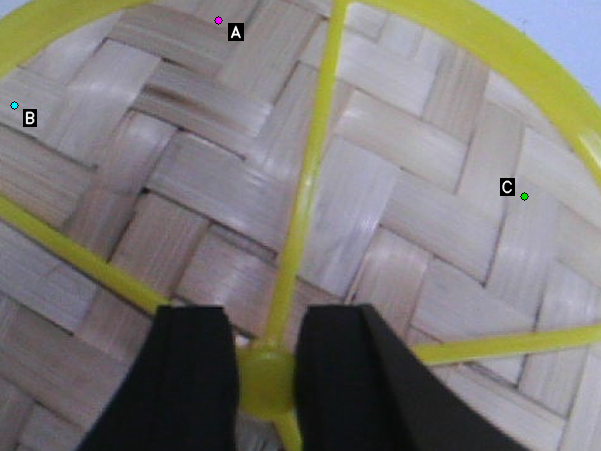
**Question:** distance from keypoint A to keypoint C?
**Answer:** Estimated: 9.1 cm.

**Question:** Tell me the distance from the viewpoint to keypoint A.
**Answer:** Roughly 16.1 cm from the viewpoint.

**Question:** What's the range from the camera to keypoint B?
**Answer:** Keypoint B sits about 14.7 cm away.

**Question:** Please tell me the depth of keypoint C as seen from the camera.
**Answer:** 16.1 cm from the camera.

